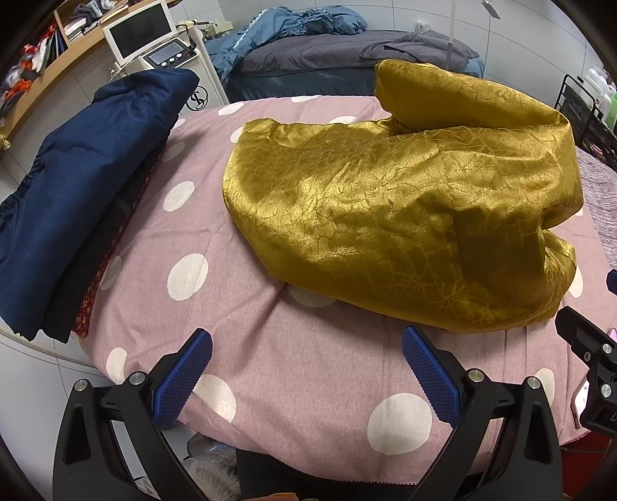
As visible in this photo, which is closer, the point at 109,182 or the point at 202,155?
the point at 109,182

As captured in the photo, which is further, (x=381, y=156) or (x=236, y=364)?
(x=236, y=364)

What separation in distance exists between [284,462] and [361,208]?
0.860ft

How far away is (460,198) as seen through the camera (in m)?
0.12

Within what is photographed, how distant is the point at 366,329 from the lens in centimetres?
24.5

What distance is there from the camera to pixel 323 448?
0.615 feet

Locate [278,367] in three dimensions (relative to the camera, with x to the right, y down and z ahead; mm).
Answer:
(-30, 118, 240)

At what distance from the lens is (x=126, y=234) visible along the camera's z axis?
14.89 inches

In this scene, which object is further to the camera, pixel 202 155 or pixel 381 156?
pixel 202 155

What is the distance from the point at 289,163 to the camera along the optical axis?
0.865ft

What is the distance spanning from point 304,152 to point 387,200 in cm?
16.7

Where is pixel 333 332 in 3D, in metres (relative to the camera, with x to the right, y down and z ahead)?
(0.030, 0.079, 0.250)

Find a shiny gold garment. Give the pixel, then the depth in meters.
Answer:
[405,216], 0.144 meters

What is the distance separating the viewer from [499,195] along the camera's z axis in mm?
105

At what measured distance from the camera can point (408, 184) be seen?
14.1cm

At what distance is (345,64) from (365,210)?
91.8 centimetres

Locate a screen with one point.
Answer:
[141,31]

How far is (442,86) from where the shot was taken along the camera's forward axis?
6.33 inches

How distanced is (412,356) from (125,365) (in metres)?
0.36
